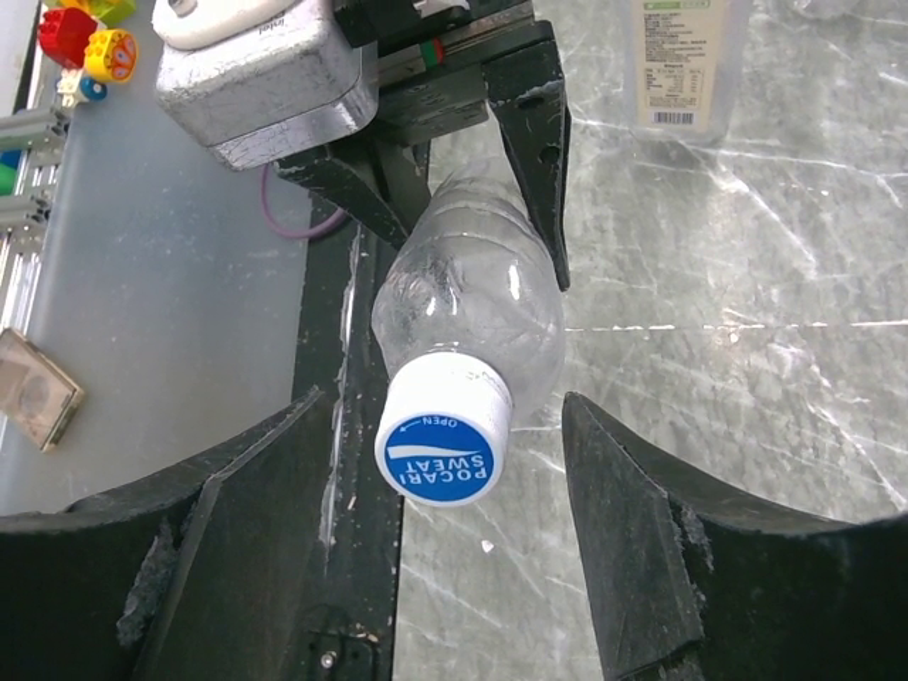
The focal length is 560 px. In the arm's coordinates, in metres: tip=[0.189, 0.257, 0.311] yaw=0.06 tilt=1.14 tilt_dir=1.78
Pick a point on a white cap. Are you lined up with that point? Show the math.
White cap: pixel (446, 419)
Spot straight below the gripper: (444, 407)
Error right in the picture ≈ 0.010 m
Error up in the picture ≈ -0.006 m
Picture right, in the arm's axes = (cos(yaw), sin(yaw)) = (cos(0.06), sin(0.06)) = (0.998, 0.060)
Picture up, in the arm's axes = (-sin(yaw), cos(yaw)) = (-0.060, 0.998)
Move = error right × picture right + error up × picture up = 0.010 × (0.998, 0.060) + (-0.006) × (-0.060, 0.998) = (0.010, -0.005) m
Goal = tip + move = (0.189, 0.257) + (0.010, -0.005) = (0.199, 0.252) m
Length of the move = √(0.010² + (-0.005)²) = 0.011 m
Lined up (within 0.02 m)? 0.011 < 0.02, so yes
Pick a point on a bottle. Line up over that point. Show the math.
Bottle: pixel (685, 43)
Spot straight below the gripper: (444, 407)
Error right in the picture ≈ 0.091 m
Error up in the picture ≈ 0.241 m
Picture right, in the arm's axes = (cos(yaw), sin(yaw)) = (cos(0.06), sin(0.06)) = (0.998, 0.060)
Picture up, in the arm's axes = (-sin(yaw), cos(yaw)) = (-0.060, 0.998)
Move = error right × picture right + error up × picture up = 0.091 × (0.998, 0.060) + 0.241 × (-0.060, 0.998) = (0.076, 0.246) m
Goal = tip + move = (0.189, 0.257) + (0.076, 0.246) = (0.265, 0.503) m
Length of the move = √(0.076² + 0.246²) = 0.257 m
Lined up before moving (within 0.02 m)? 0.257 ≥ 0.02, so no
